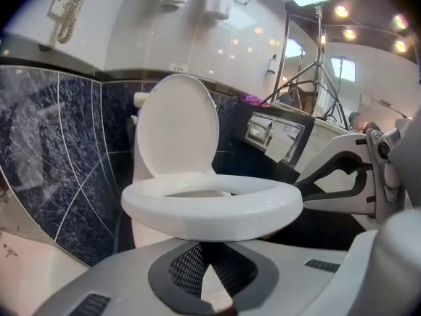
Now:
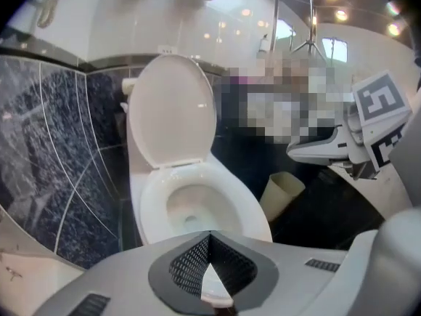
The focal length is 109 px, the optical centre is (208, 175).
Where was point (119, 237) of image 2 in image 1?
[115, 236]
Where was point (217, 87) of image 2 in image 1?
[224, 105]
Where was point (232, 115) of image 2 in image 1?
[236, 132]
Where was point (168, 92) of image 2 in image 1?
[175, 109]
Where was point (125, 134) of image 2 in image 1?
[133, 143]
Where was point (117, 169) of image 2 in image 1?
[123, 172]
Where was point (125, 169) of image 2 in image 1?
[129, 174]
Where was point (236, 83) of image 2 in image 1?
[242, 102]
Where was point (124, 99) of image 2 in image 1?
[135, 111]
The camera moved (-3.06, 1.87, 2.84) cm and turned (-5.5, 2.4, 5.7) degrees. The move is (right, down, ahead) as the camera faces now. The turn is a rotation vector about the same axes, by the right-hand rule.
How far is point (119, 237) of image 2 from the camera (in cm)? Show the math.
In image 1: (115, 236)
Lens distortion: too large to triangulate
Depth by eye ≈ 49.0 cm
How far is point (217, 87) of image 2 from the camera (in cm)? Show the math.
In image 1: (224, 105)
Lens distortion: too large to triangulate
Depth by eye ≈ 58.7 cm
